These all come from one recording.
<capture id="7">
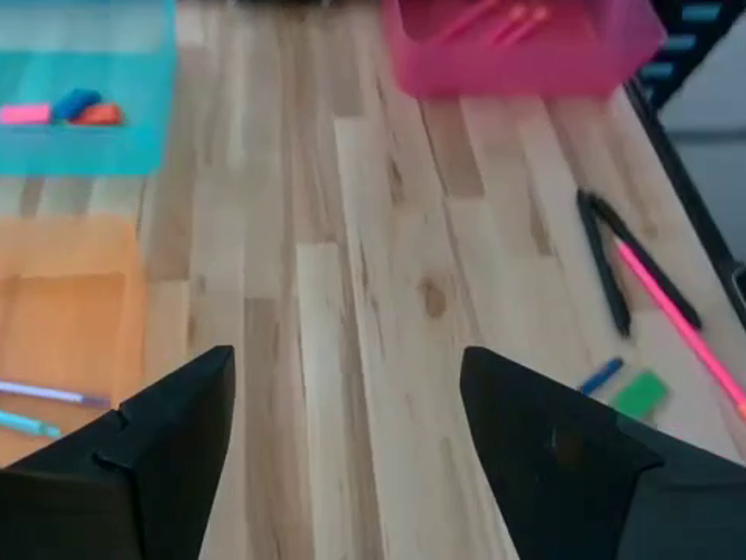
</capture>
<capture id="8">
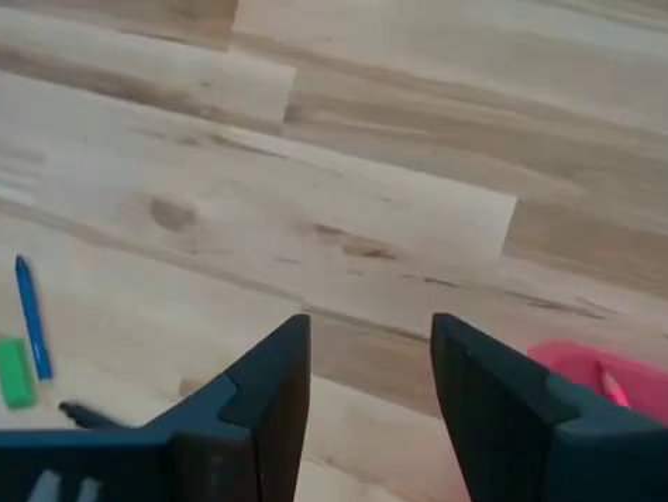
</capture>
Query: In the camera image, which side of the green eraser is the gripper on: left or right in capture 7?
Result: Left
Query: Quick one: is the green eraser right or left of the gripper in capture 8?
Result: Left
